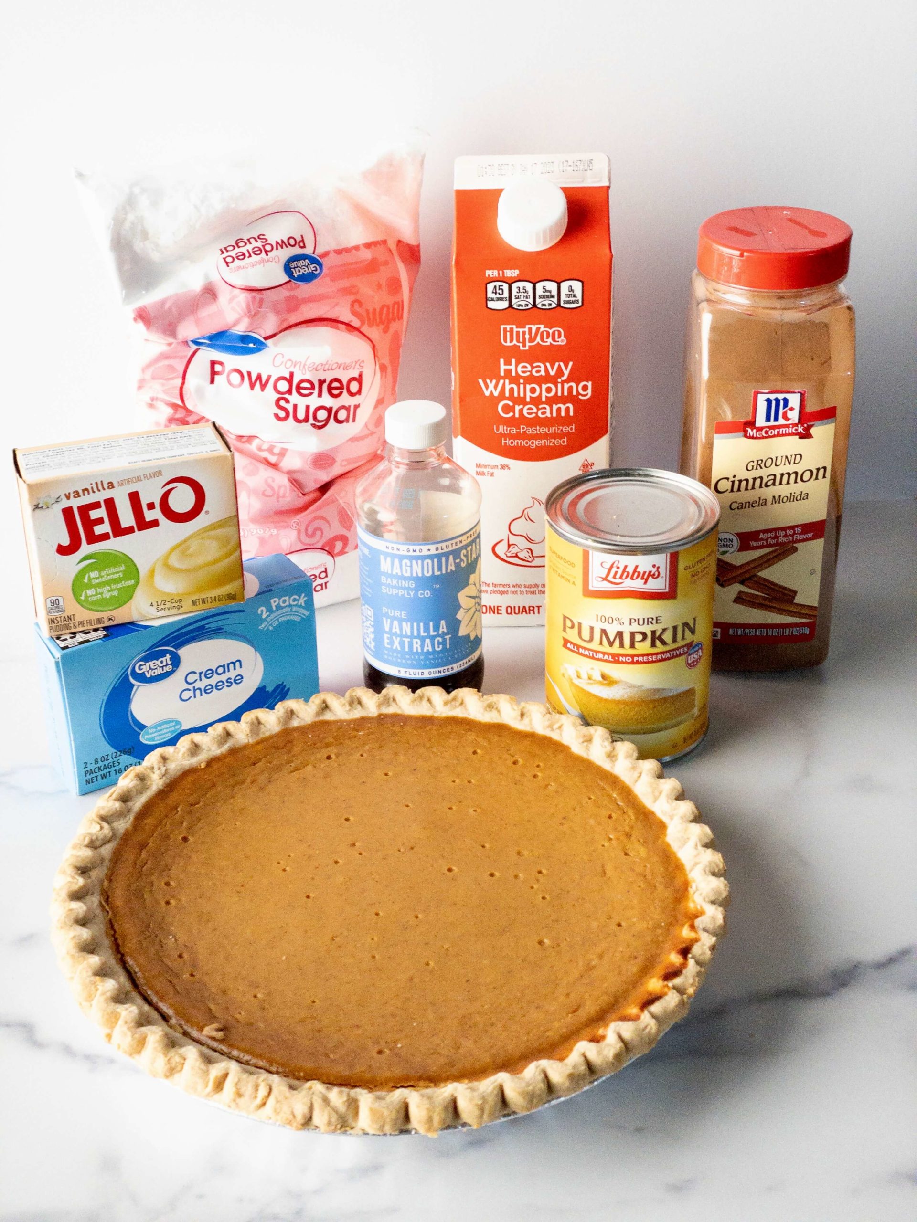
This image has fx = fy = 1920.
The span of the bag of powdered sugar at 273,330 from edge to edge is one hundred thirty-three millimetres.
The object referred to as the baked pie crust is roughly two hundred fifty-one millimetres long.
The pumpkin pie is at a depth of seven hundred seventy-one millimetres.
The width across the vanilla extract bottle at 420,559 works out to fifty-four millimetres.
Comparing the bag of powdered sugar at 273,330 and the baked pie crust, the smaller distance from the camera belongs to the baked pie crust.
